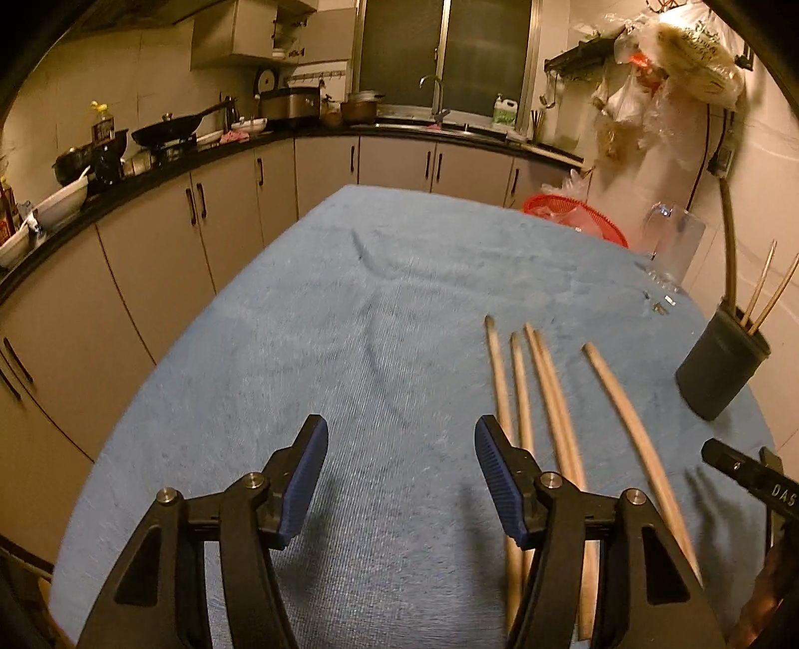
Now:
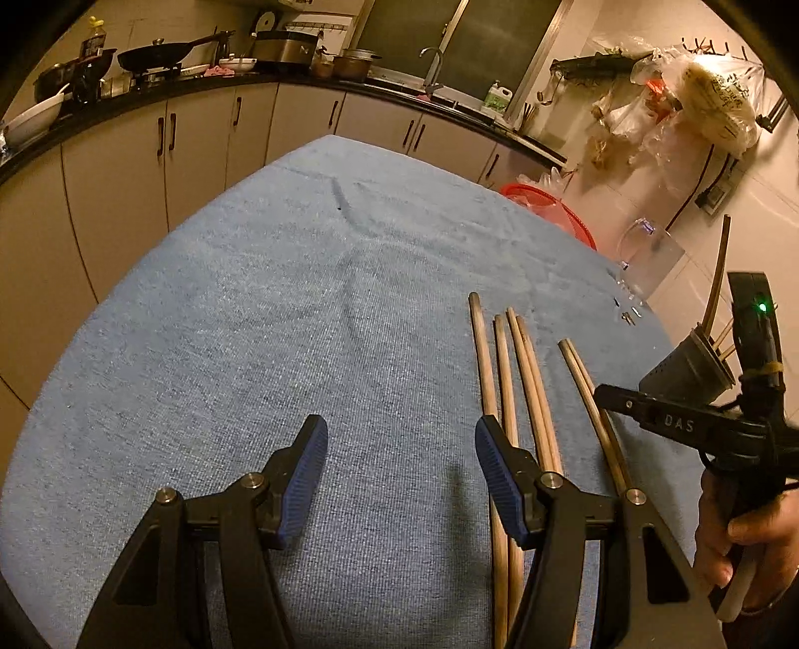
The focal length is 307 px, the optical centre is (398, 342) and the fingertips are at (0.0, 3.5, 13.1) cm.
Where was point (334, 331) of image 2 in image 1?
[358, 369]
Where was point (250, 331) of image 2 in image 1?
[286, 376]
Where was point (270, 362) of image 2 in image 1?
[304, 400]
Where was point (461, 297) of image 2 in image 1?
[477, 321]
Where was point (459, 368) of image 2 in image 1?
[474, 387]
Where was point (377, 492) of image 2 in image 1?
[395, 501]
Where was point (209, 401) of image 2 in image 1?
[255, 434]
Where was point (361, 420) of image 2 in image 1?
[381, 440]
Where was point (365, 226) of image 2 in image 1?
[383, 270]
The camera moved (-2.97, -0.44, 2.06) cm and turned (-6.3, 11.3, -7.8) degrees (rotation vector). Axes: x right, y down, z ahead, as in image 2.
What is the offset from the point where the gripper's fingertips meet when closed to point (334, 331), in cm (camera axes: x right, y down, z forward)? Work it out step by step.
In image 1: (358, 369)
Lens distortion: small
With the camera's turn undone = (358, 369) rotated by (6.3, -11.3, 7.8) degrees = (293, 325)
Parallax in x = 293 − 334 = -41 px
Pixels from centre = 293 − 398 = -105 px
Depth = (focal length × move right − pixels from centre × move ahead) / parallax = (307 × (-2.97) − (-105) × 2.06) / (-41) = (-911.79 − (-216.3)) / (-41) = -695.49 / (-41) = 17.0 cm
Right of the camera = (x − centre x) × depth / focal length = (334 − 398) × 17.0 / 307 = -3.5 cm
Down from the camera = (y − centre y) × depth / focal length = (331 − 342) × 17.0 / 307 = -0.6 cm
From the fingertips = (right, down, depth) − fingertips = (-3.5, -0.6, 17.0) − (0.0, 3.5, 13.1) = (-3.5, -4.1, 3.9) cm
Between the fingers? no
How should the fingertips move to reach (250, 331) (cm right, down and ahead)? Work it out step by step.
In image 1: (286, 376)
Lens distortion: too large to triangulate
Estimated depth ≈ 14.9 cm
Right of the camera ≈ -7.8 cm
Down from the camera ≈ -0.6 cm
From the fingertips = (right, down, depth) − fingertips = (-7.8, -0.6, 14.9) − (0.0, 3.5, 13.1) = (-7.8, -4.1, 1.8) cm
Between the fingers? no
